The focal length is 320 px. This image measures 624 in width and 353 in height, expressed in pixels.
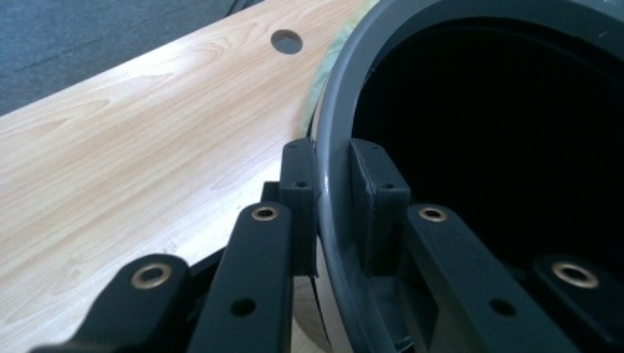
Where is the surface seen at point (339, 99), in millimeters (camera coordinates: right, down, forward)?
(10, -27, 113)

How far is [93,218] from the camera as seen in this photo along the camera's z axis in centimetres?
34.0

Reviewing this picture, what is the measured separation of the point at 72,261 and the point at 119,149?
0.130 m

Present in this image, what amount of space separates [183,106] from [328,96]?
1.144 ft

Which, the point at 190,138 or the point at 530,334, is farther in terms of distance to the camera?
the point at 190,138

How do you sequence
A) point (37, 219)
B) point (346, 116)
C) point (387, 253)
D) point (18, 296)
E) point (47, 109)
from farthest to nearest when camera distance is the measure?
1. point (47, 109)
2. point (37, 219)
3. point (18, 296)
4. point (346, 116)
5. point (387, 253)

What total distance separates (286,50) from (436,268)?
0.478 meters

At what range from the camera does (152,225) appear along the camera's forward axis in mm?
349

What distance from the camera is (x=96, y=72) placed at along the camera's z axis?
108.2 cm

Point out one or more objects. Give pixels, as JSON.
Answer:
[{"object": "dark bin", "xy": [471, 147]}]

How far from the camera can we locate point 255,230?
7.1 centimetres

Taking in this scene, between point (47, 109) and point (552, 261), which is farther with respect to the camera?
point (47, 109)

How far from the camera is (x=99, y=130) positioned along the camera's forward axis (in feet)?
1.235

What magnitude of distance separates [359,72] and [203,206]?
0.295m

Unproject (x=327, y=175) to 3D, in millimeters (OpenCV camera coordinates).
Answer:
(5, 0, 99)

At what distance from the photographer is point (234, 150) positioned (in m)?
0.403

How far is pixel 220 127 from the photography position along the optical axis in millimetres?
411

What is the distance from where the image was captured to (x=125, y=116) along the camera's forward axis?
1.278ft
